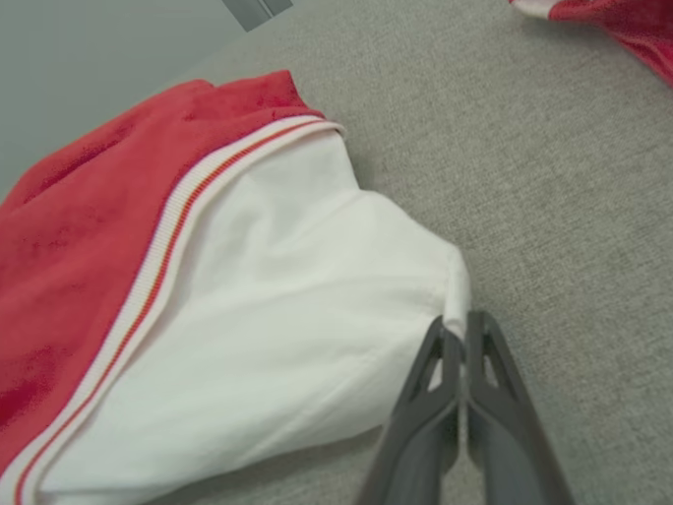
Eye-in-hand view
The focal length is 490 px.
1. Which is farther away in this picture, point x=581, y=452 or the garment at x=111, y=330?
The garment at x=111, y=330.
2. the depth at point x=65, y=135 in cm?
79.8 cm.
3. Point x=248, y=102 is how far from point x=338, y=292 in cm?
10.1 cm.
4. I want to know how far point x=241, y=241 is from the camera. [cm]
16.0 cm.
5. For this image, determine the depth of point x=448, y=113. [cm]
18.4 cm.
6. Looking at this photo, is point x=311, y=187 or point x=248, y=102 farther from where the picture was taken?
Point x=248, y=102.
